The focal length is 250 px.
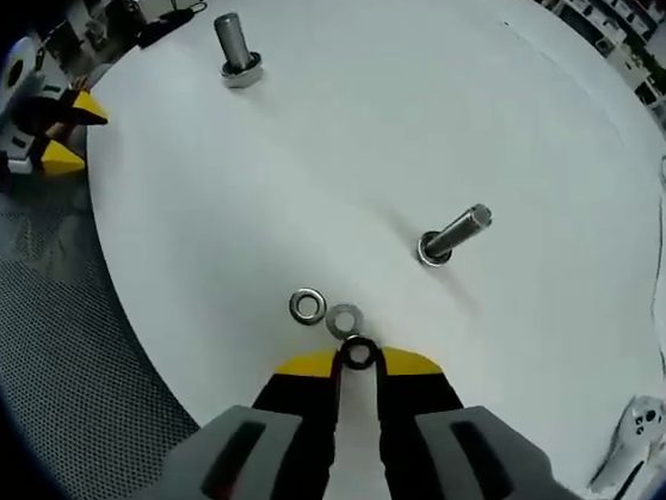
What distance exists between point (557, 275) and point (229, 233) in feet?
0.740

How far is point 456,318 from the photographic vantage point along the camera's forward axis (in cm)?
12.6

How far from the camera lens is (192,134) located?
0.164 meters

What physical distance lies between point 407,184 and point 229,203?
0.364 feet

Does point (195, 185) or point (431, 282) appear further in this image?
point (195, 185)

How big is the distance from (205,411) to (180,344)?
0.046 m

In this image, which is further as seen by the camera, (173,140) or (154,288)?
(173,140)

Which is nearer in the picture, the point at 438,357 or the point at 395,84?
the point at 438,357

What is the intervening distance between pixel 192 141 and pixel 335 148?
11.5 cm

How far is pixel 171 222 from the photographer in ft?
0.484

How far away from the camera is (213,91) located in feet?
0.572

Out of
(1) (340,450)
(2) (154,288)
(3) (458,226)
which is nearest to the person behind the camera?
(3) (458,226)

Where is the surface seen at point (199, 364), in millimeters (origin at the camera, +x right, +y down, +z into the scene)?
(-82, 70, 127)

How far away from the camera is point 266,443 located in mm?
43

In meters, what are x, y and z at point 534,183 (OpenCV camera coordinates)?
(0.153, -0.050, 0.142)

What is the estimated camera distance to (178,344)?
0.425 ft

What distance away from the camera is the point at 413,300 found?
0.130m

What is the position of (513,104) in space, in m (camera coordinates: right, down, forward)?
(0.167, -0.135, 0.160)

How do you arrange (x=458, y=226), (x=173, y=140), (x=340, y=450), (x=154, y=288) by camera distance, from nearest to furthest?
(x=458, y=226), (x=340, y=450), (x=154, y=288), (x=173, y=140)

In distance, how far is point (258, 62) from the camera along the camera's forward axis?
0.515ft

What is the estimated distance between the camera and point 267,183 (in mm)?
149

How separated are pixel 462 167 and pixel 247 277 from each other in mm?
152

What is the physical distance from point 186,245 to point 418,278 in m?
0.143
